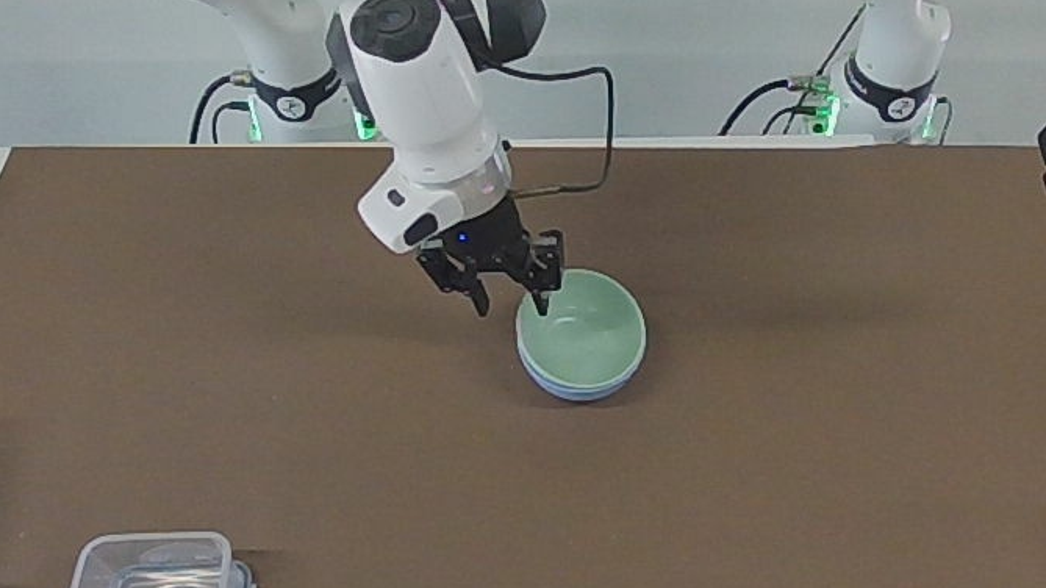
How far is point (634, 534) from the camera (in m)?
0.939
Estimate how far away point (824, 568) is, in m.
0.920
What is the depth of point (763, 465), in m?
0.984
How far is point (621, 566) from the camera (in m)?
0.917
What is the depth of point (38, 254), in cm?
112.2
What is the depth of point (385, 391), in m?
1.025
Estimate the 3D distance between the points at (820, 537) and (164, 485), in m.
0.651
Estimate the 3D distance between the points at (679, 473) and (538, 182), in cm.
43.5
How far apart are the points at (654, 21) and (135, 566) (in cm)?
136.6
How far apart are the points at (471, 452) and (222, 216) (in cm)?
45.6
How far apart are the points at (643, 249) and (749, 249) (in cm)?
12.8
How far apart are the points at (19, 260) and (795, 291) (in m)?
0.902
